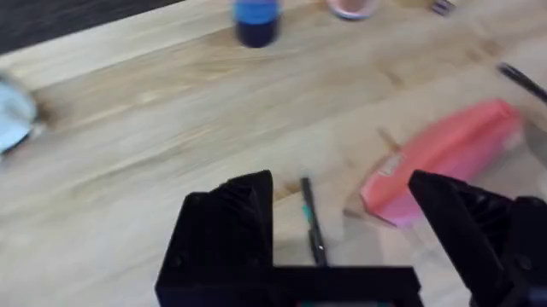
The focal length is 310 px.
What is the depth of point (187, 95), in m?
0.51
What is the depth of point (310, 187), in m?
0.45
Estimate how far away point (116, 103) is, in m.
0.50
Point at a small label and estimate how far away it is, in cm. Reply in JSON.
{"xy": [257, 12], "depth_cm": 46.5}
